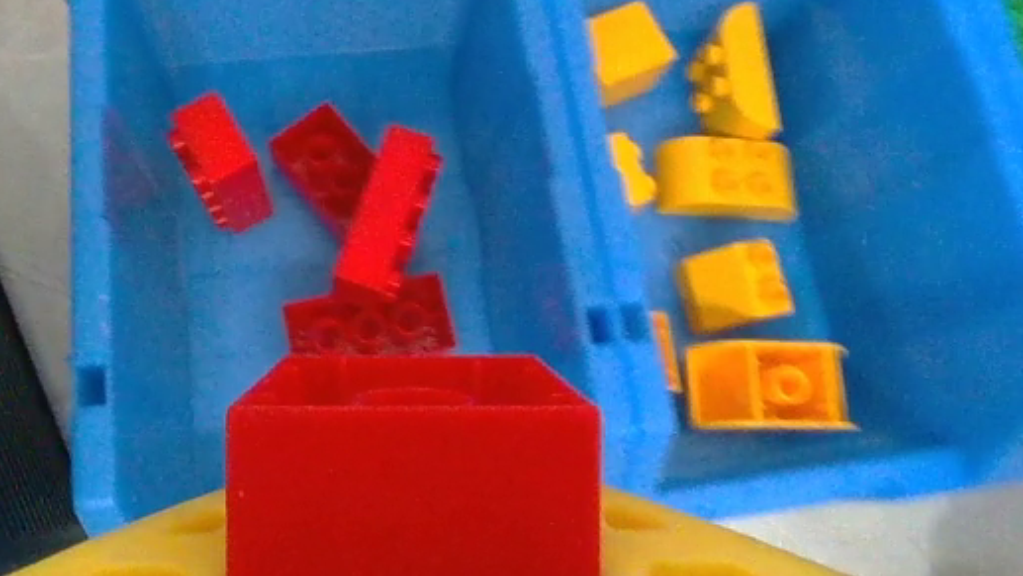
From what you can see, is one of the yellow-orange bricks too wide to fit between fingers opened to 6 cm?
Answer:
no
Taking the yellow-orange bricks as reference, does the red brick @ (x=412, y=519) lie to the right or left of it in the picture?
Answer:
left
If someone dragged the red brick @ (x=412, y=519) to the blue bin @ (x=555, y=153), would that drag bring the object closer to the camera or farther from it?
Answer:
farther
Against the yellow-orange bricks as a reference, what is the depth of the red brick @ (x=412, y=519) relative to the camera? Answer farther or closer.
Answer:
closer
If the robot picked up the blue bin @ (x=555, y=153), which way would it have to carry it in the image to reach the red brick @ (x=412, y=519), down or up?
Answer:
down
